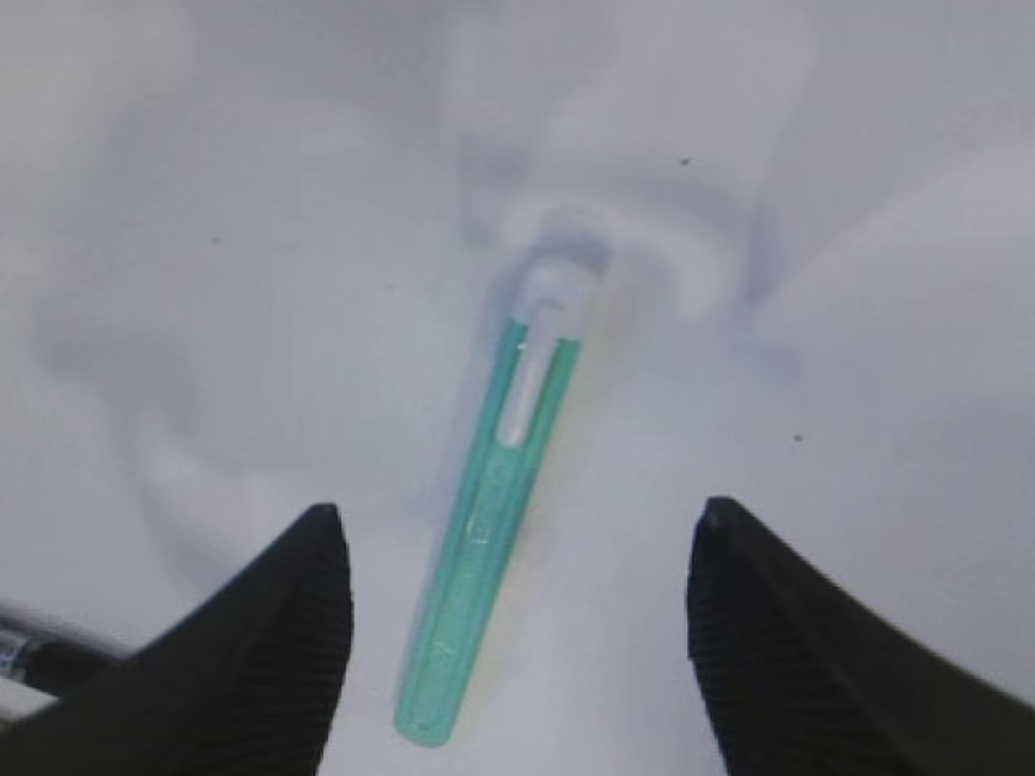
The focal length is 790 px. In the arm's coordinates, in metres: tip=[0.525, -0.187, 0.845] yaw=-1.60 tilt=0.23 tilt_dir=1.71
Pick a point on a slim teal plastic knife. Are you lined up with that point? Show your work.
Slim teal plastic knife: at (537, 356)
Spot straight below the gripper: (552, 406)
Gap right in the image ~ -0.002 m
Gap up in the image ~ 0.011 m
Image right, in the arm's axes = (cos(yaw), sin(yaw)) = (cos(-1.60), sin(-1.60)) = (-0.029, -1.000)
Image up, in the arm's axes = (-sin(yaw), cos(yaw)) = (1.000, -0.029)
Move = gap right * image right + gap up * image up = -0.002 * (-0.029, -1.000) + 0.011 * (1.000, -0.029) = (0.011, 0.002) m
Target = tip + move = (0.525, -0.187) + (0.011, 0.002) = (0.536, -0.185) m
Length of the move = sqrt(0.011**2 + 0.002**2) = 0.011 m
Lined up (within 0.02 m)? 0.011 < 0.02, so yes
